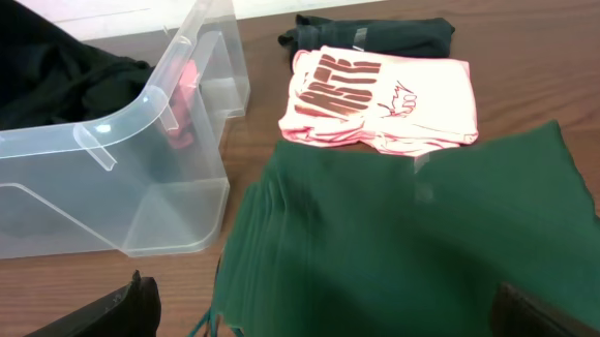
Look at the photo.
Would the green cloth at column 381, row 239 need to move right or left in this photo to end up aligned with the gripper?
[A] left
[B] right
A
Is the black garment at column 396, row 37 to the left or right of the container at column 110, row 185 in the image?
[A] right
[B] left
A
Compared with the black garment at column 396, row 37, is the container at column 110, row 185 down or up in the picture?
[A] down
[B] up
A
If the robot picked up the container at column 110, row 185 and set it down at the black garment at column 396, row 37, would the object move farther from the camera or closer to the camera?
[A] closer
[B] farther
B
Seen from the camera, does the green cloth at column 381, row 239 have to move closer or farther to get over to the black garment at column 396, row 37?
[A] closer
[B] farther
B
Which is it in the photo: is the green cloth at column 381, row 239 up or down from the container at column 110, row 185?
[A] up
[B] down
B
